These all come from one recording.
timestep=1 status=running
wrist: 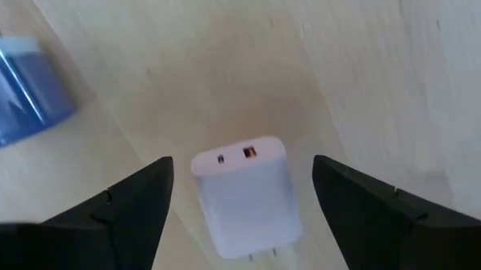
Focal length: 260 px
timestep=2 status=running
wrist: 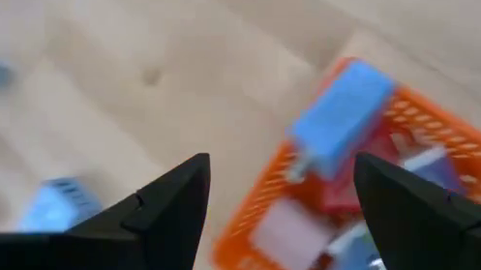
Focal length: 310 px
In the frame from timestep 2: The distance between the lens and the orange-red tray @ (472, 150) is 17.6 cm.
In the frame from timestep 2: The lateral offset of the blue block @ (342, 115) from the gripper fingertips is 3.3 cm to the right.
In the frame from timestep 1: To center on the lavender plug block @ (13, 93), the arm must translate left.
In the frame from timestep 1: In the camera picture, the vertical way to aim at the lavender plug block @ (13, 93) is up.
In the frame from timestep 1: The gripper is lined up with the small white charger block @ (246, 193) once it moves 0.0 cm to the left and 0.9 cm down.
